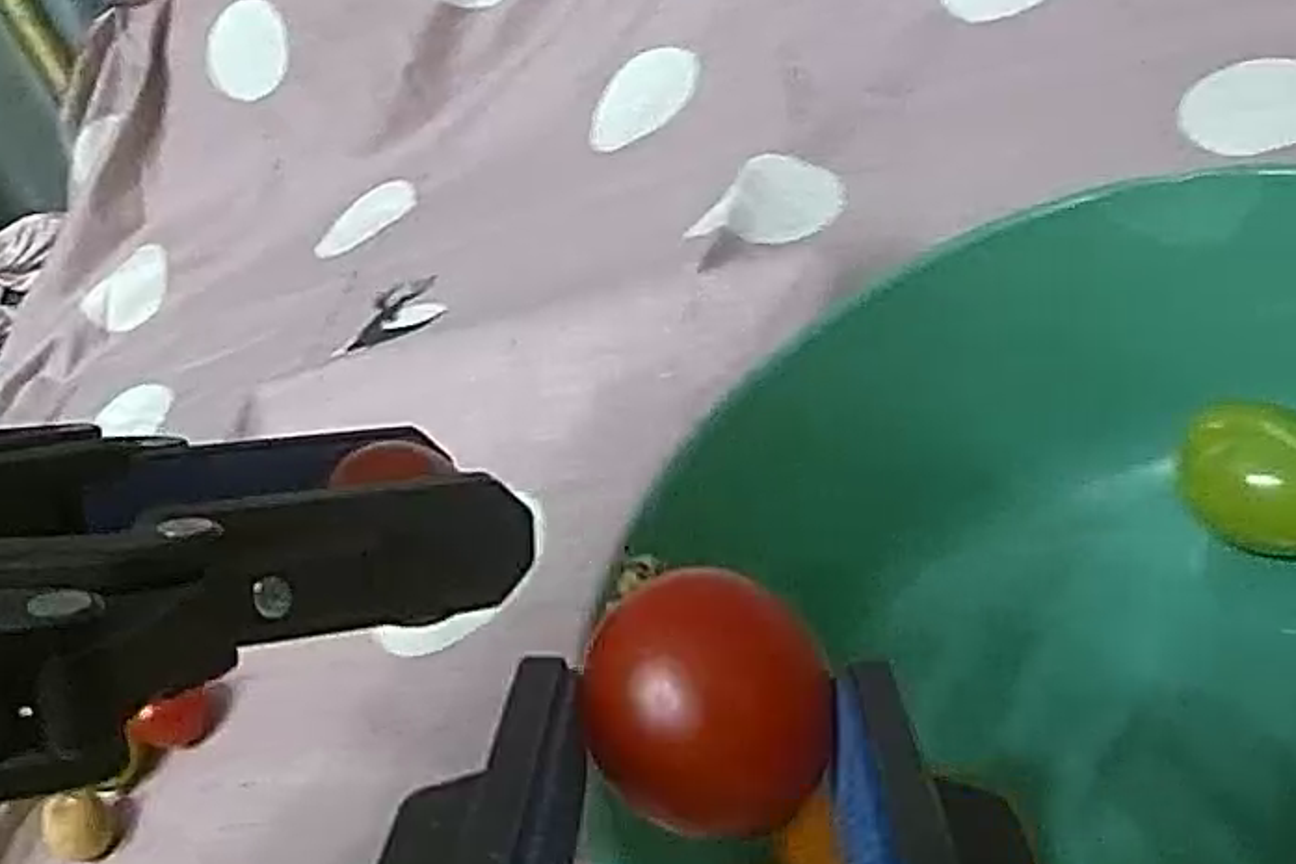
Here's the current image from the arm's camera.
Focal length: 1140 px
1. If the red tomato at (705,690) is going to bump into the green fruit at (1263,472) by moving sideways, it has to move which way in the picture, left or right?
Options: right | left
right
2. To make the green fruit at (1263,472) bump the red tomato at (705,690) by a sideways shove, should the shove go rightward or leftward, as the camera sees it?
Options: leftward | rightward
leftward
